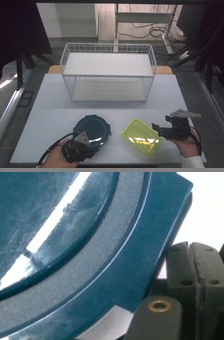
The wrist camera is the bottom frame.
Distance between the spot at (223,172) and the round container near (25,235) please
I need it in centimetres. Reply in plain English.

Straight-line distance, the spot at (223,172) to the round container near (25,235): 12.7 centimetres.

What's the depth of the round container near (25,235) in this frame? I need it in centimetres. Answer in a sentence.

The round container near (25,235) sits 13.3 centimetres from the camera.

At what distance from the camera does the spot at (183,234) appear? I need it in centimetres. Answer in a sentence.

The spot at (183,234) lies at roughly 15.9 centimetres from the camera.

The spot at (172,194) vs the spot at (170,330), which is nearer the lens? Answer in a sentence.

Weighing the spot at (172,194) against the spot at (170,330) for camera distance, the nearer is the spot at (170,330).

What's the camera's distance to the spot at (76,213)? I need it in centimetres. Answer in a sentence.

From where the picture was taken, the spot at (76,213) is about 13.2 centimetres away.

